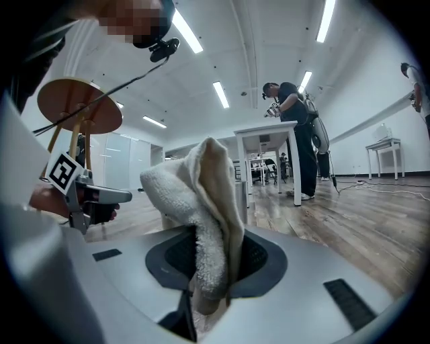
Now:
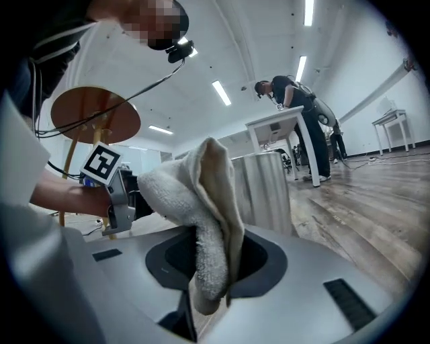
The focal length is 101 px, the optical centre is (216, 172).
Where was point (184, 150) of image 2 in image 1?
[176, 146]
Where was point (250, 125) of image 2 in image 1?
[239, 134]
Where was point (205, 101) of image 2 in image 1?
[203, 100]
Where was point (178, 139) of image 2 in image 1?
[171, 134]
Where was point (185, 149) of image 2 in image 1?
[177, 145]
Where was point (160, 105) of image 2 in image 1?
[157, 97]
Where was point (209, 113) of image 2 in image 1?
[206, 113]
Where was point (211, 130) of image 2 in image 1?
[207, 130]
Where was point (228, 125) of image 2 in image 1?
[223, 128]
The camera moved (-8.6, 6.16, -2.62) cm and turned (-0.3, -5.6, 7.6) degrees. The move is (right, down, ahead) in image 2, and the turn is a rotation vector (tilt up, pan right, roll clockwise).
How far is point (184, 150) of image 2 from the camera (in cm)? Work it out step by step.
Match in image 1: (176, 146)
Lens distortion: small
Corrected for the turn = (176, 146) rotated by (0.3, 5.6, -7.6) degrees = (184, 151)
Disparity in y = 151 - 150 = 1 px, too small to triangulate
Depth by eye ~ 580.9 cm
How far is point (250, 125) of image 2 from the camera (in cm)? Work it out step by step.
Match in image 1: (239, 134)
Lens distortion: small
Corrected for the turn = (239, 134) rotated by (0.3, 5.6, -7.6) degrees = (244, 129)
Disparity in x = 244 - 250 = -6 px, too small to triangulate
Depth by eye ~ 93.9 cm
